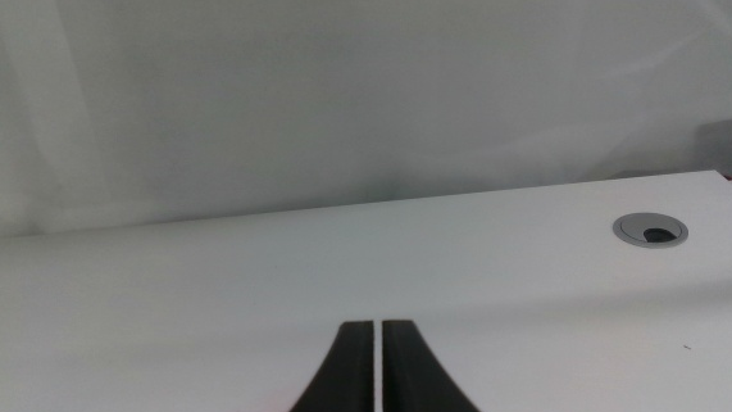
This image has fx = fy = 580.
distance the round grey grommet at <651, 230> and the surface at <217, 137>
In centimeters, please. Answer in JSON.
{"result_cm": 40.0}
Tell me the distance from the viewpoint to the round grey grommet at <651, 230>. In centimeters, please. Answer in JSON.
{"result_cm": 48.4}
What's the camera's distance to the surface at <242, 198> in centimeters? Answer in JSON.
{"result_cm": 60.0}
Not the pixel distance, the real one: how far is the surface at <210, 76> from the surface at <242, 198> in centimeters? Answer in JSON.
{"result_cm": 12.9}
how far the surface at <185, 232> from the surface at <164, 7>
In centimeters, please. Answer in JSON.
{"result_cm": 21.2}
